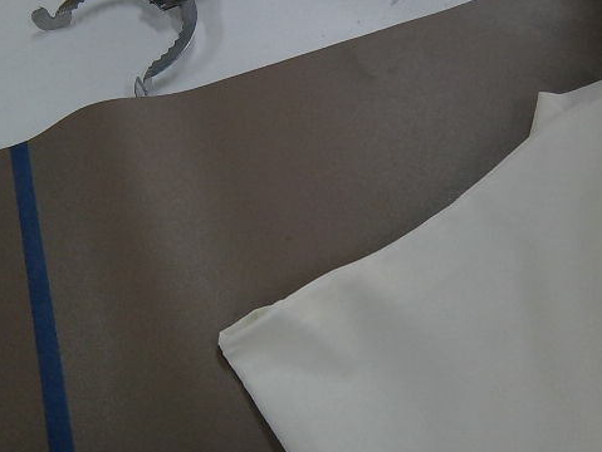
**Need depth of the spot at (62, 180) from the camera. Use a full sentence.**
The spot at (62, 180) sits 315mm from the camera.

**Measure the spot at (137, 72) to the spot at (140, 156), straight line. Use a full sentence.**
Measured in 3D, the distance from the spot at (137, 72) to the spot at (140, 156) is 208mm.

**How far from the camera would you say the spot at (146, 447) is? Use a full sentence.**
In camera coordinates, the spot at (146, 447) has a depth of 243mm.

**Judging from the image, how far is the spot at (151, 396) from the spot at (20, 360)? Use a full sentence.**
Between the spot at (151, 396) and the spot at (20, 360), the distance is 64mm.

